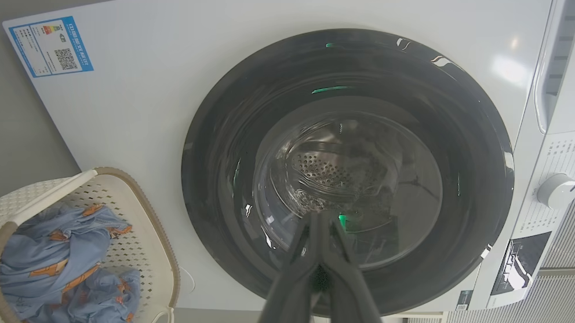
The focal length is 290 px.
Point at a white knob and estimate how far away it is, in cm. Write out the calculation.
Position in the image: (557, 190)
Edge pixels: (547, 207), (567, 175)
Size in the image = sqrt((567 - 547)^2 + (207 - 175)^2) = 38 px
Actual size ≈ 5.2 cm
Distance from the camera = focal length * actual size / size in the image = 290 * 5.2 / 38 = 39.7 cm
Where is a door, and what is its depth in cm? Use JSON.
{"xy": [217, 197], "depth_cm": 41.9}
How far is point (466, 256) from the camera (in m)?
0.43
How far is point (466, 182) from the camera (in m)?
0.39
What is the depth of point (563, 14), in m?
0.31
